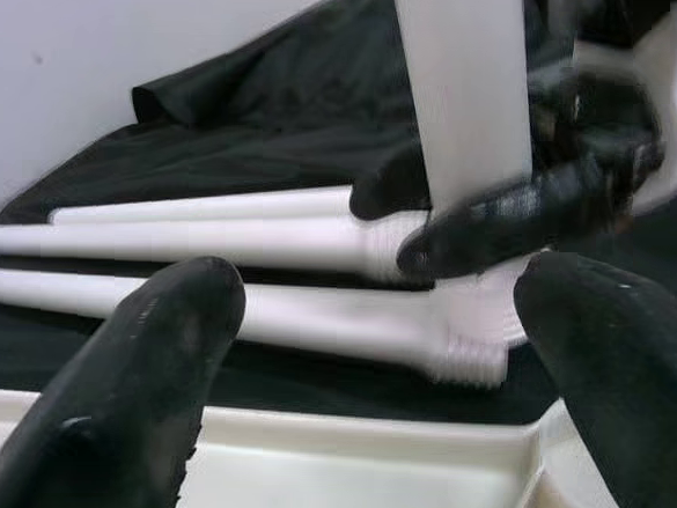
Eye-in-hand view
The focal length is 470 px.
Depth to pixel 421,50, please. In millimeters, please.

Around 142 mm

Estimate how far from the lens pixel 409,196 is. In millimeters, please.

Around 189 mm

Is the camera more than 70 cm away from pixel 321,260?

No

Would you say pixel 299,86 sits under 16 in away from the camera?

No

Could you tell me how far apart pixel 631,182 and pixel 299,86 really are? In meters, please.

Around 0.495 m

